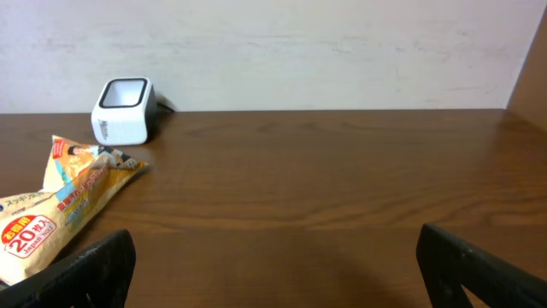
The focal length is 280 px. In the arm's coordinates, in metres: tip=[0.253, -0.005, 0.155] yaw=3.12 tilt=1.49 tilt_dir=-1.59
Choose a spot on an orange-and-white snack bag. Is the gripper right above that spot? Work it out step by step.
Orange-and-white snack bag: pixel (60, 215)
Spot straight below the gripper: below the picture
Error right in the picture: about -0.213 m
Error up in the picture: about 0.140 m
Picture right, in the arm's axes = (cos(yaw), sin(yaw)) = (cos(3.12), sin(3.12)) = (-1.000, 0.022)
Picture up, in the arm's axes = (-sin(yaw), cos(yaw)) = (-0.022, -1.000)
Move = error right * picture right + error up * picture up = -0.213 * (-1.000, 0.022) + 0.140 * (-0.022, -1.000) = (0.210, -0.145) m
New position = tip + move = (0.253, -0.005) + (0.210, -0.145) = (0.463, -0.150) m
Length of the move = sqrt(0.210^2 + (-0.145)^2) = 0.255 m
Lined up (within 0.02 m)? 0.255 >= 0.02, so no
